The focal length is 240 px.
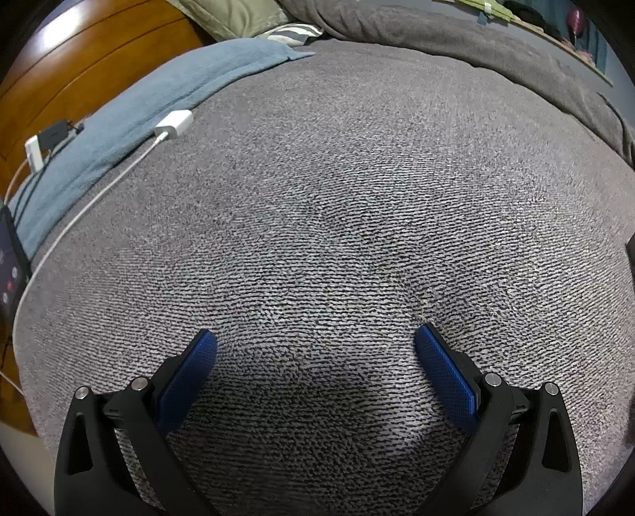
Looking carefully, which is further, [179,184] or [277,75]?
[277,75]

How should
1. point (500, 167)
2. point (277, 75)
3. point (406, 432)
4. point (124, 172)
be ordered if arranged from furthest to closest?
point (277, 75), point (124, 172), point (500, 167), point (406, 432)

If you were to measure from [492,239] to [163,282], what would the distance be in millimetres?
182

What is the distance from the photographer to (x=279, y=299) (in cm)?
10.6

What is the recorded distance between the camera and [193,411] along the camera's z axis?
3.22 inches

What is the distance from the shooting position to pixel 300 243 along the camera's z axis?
0.120m

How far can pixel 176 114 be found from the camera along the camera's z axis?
245 millimetres

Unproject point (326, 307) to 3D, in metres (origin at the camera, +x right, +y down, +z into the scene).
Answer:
(0.004, 0.019, 0.102)

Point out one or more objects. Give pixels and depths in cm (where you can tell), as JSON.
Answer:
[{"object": "white charger", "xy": [174, 124], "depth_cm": 23.1}, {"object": "wooden headboard", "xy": [79, 52]}, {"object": "blue towel", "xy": [131, 119], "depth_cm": 22.5}, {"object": "grey knitted blanket", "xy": [337, 199], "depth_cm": 13.3}, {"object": "phone", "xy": [10, 270]}]

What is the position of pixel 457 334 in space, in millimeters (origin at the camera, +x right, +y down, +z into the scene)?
(58, 30, 85)

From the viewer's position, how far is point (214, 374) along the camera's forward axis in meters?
0.092

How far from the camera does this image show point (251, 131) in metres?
0.196

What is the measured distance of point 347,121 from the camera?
7.20 inches

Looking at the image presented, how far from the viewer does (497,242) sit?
0.338ft

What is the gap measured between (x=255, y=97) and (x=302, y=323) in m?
0.295

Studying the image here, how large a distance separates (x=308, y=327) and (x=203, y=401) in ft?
0.190

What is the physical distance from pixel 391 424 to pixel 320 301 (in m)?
0.059

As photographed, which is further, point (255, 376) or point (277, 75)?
point (277, 75)
